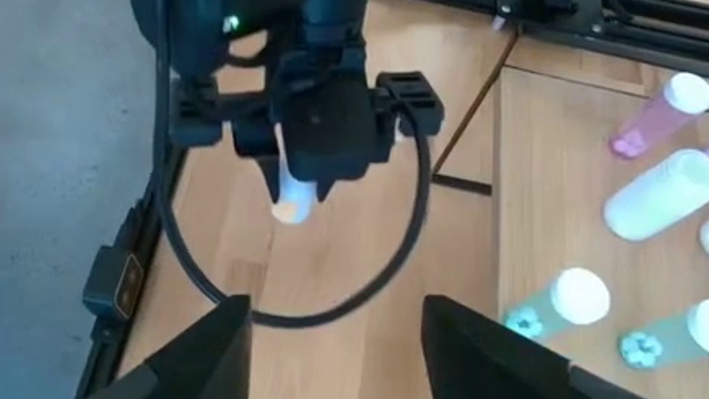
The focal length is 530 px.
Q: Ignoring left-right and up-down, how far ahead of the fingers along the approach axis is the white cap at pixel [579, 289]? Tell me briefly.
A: Looks like 0.133 m.
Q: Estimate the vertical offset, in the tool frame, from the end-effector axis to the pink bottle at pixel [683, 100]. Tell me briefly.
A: Should be 0.019 m up.
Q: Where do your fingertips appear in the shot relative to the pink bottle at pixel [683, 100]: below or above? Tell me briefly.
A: The fingertips appear below the pink bottle at pixel [683, 100] in the shot.
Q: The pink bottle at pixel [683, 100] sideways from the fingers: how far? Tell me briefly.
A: 0.229 m to the right, roughly.
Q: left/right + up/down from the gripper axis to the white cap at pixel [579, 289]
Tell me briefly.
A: You'd move 0.132 m to the right and 0.060 m down.
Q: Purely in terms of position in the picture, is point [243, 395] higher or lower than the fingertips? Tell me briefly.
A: In the picture, point [243, 395] appears lower than the fingertips.
